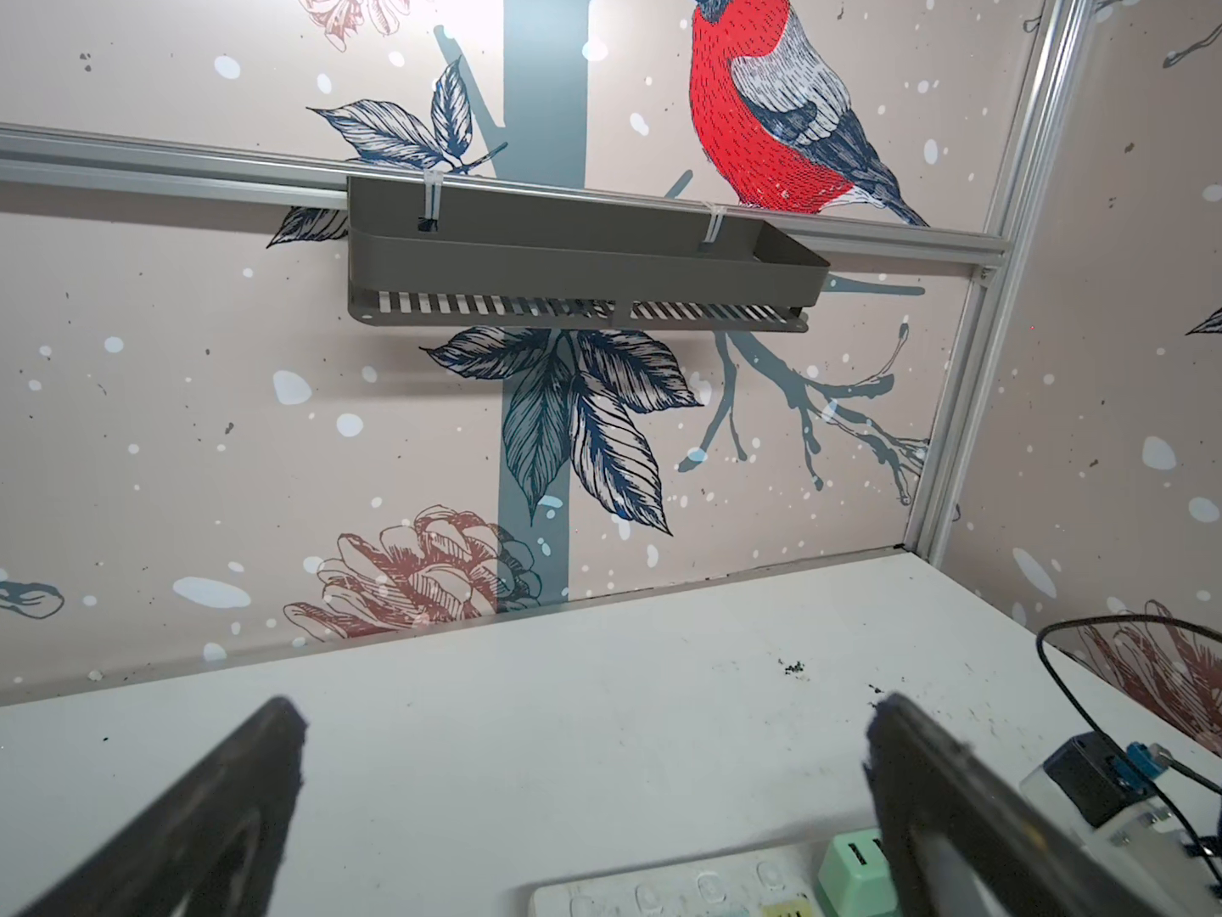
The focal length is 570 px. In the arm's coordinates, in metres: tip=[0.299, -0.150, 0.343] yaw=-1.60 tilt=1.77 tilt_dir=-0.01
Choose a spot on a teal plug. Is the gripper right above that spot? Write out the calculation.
Teal plug: at (854, 872)
Where the gripper would land: below the picture
Offset right in the picture: about 0.187 m
Offset up in the picture: about 0.176 m
Picture right, in the arm's axes = (cos(yaw), sin(yaw)) = (cos(-1.60), sin(-1.60)) = (-0.029, -1.000)
Picture up, in the arm's axes = (-sin(yaw), cos(yaw)) = (1.000, -0.029)
Move = offset right * picture right + offset up * picture up = 0.187 * (-0.029, -1.000) + 0.176 * (1.000, -0.029) = (0.171, -0.192) m
Goal = tip + move = (0.299, -0.150) + (0.171, -0.192) = (0.470, -0.342) m
Length of the move = sqrt(0.171^2 + (-0.192)^2) = 0.257 m
Lined up (within 0.02 m)? 0.257 >= 0.02, so no
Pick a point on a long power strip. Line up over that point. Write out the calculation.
Long power strip: at (759, 883)
Where the gripper would land: below the picture
Offset right in the picture: about 0.145 m
Offset up in the picture: about 0.200 m
Picture right, in the arm's axes = (cos(yaw), sin(yaw)) = (cos(-1.60), sin(-1.60)) = (-0.029, -1.000)
Picture up, in the arm's axes = (-sin(yaw), cos(yaw)) = (1.000, -0.029)
Move = offset right * picture right + offset up * picture up = 0.145 * (-0.029, -1.000) + 0.200 * (1.000, -0.029) = (0.196, -0.151) m
Goal = tip + move = (0.299, -0.150) + (0.196, -0.151) = (0.495, -0.301) m
Length of the move = sqrt(0.196^2 + (-0.151)^2) = 0.247 m
Lined up before moving (within 0.02 m)? 0.247 >= 0.02, so no
